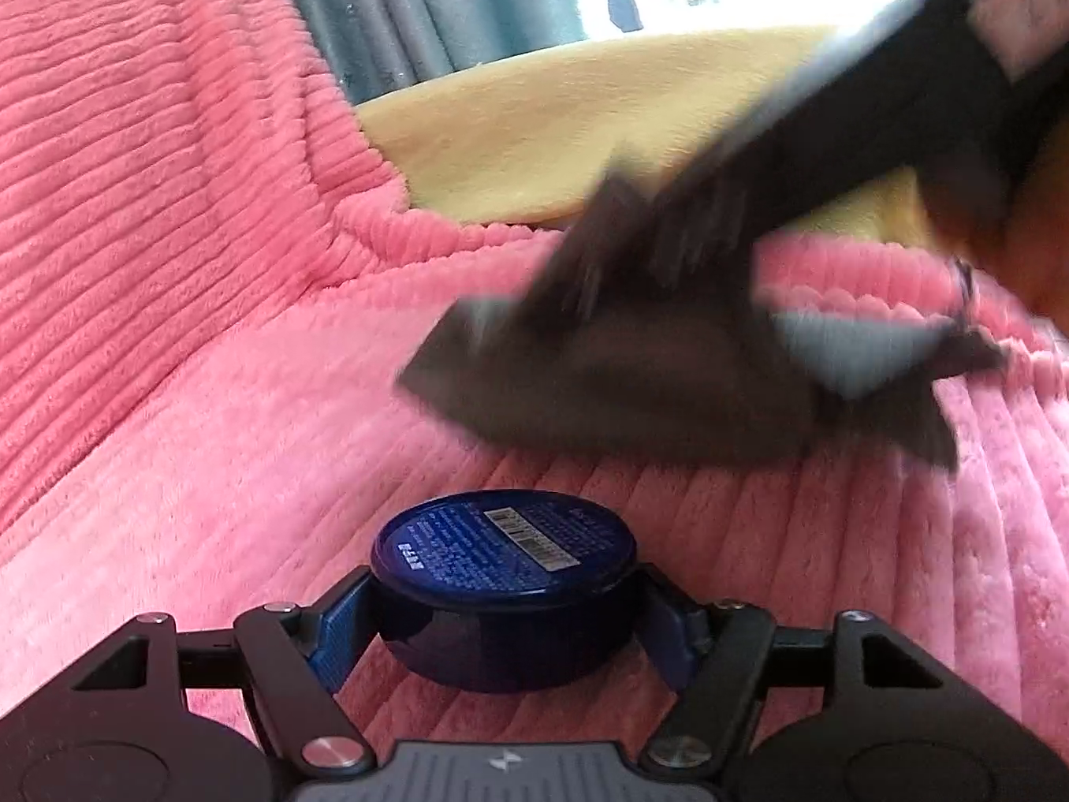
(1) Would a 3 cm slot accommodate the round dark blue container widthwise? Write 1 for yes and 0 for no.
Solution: 0
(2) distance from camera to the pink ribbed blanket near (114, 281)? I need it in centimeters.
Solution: 31.4
